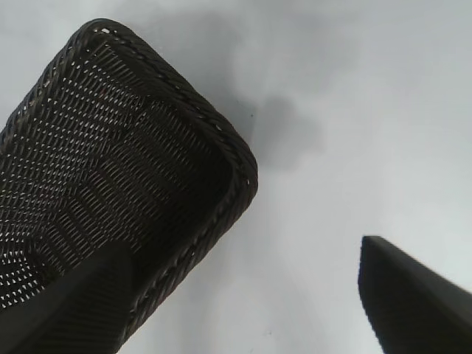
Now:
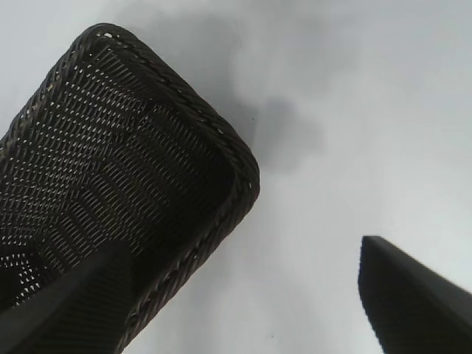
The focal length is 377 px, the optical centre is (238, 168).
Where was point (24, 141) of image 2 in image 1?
[21, 137]
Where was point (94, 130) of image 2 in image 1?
[91, 126]
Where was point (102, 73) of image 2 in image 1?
[99, 69]
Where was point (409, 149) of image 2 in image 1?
[408, 146]
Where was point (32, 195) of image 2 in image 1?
[29, 191]
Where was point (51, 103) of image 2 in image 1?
[49, 99]
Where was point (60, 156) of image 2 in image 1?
[57, 153]
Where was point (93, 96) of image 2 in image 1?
[90, 92]
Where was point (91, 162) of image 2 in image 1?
[89, 159]
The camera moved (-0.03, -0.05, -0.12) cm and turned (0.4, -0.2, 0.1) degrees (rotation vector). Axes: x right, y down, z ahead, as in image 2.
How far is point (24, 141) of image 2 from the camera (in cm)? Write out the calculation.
In image 1: (21, 137)
Lens distortion: small
Corrected for the turn = (21, 137) rotated by (-0.4, 0.2, -0.1) degrees = (23, 140)
Shift in x = 23 - 24 = -1 px, too small to triangulate
Depth: about 32.7 cm
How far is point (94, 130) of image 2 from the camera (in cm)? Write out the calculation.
In image 1: (91, 126)
Lens distortion: small
Corrected for the turn = (91, 126) rotated by (-0.4, 0.2, -0.1) degrees = (93, 129)
Shift in x = 93 - 94 = -1 px, too small to triangulate
Depth: about 36.9 cm
